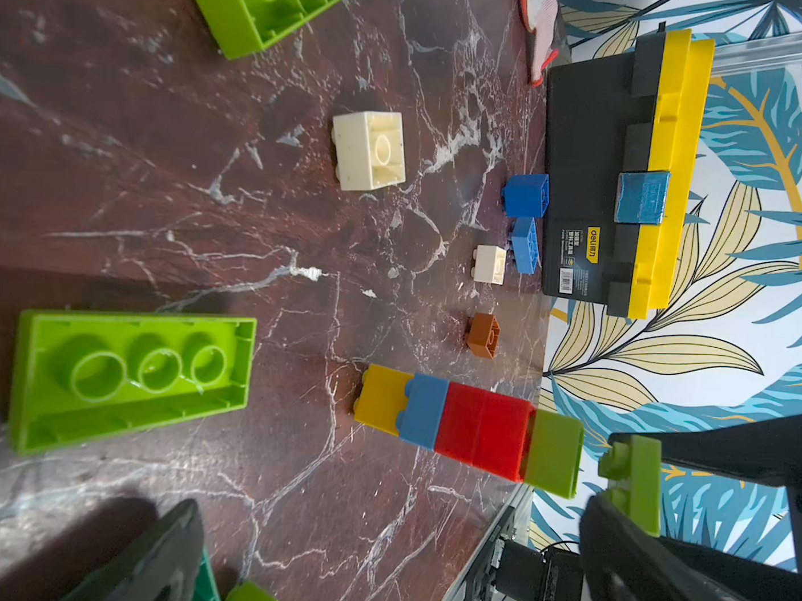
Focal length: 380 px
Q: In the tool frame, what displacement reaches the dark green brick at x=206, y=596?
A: left by 62 mm, down by 55 mm, forward by 10 mm
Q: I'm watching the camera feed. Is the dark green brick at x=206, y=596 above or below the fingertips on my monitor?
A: below
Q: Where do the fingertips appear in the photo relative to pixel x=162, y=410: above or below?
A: below
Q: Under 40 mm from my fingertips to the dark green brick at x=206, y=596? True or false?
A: false
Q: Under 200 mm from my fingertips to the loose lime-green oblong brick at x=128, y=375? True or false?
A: true
